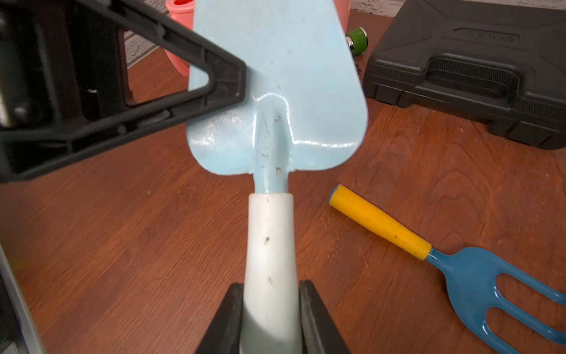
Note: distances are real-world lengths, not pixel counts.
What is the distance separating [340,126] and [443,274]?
0.657 feet

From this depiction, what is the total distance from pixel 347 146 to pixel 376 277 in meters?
0.169

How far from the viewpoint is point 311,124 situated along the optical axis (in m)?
0.106

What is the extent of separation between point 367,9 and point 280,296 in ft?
1.982

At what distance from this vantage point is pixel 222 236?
0.265 meters

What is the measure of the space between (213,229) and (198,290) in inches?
2.46

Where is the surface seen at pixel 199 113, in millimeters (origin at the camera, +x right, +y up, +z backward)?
(-39, 28, -102)

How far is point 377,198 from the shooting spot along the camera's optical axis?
0.868 ft

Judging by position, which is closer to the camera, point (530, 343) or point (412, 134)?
point (530, 343)

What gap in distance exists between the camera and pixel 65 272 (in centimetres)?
26.6

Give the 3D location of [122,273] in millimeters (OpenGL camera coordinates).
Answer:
(-189, -105, -257)

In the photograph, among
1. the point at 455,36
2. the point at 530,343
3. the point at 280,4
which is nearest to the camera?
the point at 280,4

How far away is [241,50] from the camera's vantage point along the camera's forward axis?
10.4cm

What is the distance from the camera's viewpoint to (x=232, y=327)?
0.070 meters

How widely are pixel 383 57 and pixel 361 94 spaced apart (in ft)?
0.802

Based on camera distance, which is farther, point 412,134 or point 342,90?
point 412,134

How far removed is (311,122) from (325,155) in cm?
1.6

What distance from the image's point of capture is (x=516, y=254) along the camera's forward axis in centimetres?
22.1

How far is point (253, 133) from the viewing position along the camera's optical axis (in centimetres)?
10.7

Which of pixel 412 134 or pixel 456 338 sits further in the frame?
pixel 412 134

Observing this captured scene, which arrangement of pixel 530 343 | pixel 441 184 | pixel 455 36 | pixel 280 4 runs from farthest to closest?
pixel 455 36
pixel 441 184
pixel 530 343
pixel 280 4

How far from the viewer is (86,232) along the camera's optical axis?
0.291m

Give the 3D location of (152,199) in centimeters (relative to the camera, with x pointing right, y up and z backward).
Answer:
(-18.3, -2.9, -30.5)
